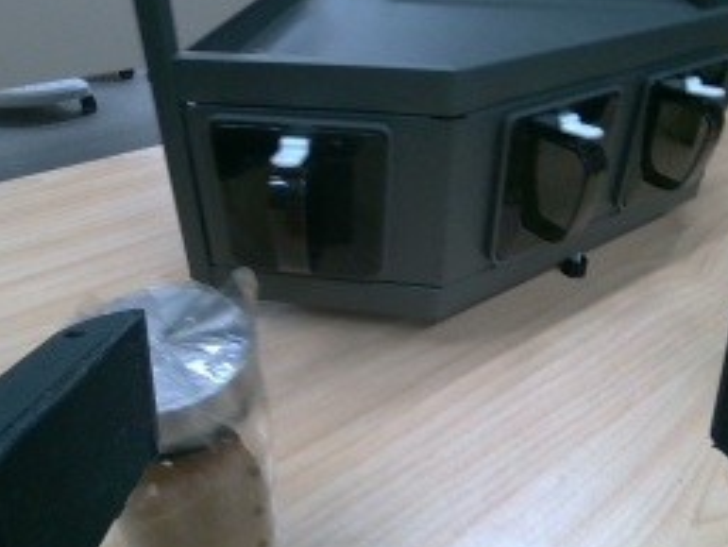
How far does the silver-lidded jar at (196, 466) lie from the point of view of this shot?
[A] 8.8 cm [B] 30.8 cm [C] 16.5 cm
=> [C]
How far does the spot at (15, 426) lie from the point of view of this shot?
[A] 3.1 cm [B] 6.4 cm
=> [B]
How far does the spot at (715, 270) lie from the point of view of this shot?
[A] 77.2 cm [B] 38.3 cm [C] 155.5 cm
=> [B]
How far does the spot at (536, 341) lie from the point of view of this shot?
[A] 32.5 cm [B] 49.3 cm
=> [A]
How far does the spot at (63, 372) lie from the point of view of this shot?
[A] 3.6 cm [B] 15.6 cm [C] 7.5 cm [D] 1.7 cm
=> [C]
